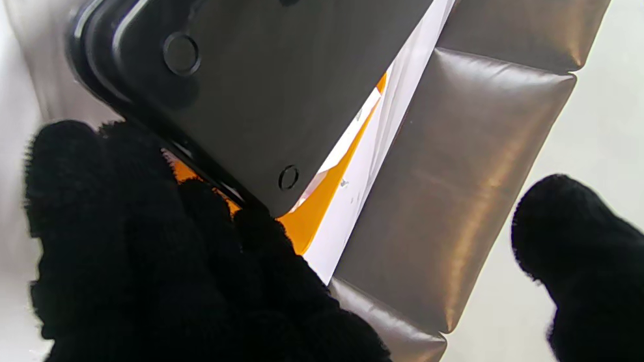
Which is nearer to the camera, would you say: the surface at 7,61 or the surface at 349,240? Format: JSON
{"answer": "surface at 7,61"}

Guess how far the surface at 223,34 is from the lens. Use m. Roughly is fine. Format: JSON
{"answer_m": 0.12}

depth from camera for the surface at 453,40
Use m. Roughly is fine. Format: JSON
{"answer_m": 0.58}

distance from the surface at 488,162 to the surface at 7,61 (m)? Roughly is fine. Format: JSON
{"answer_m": 0.52}

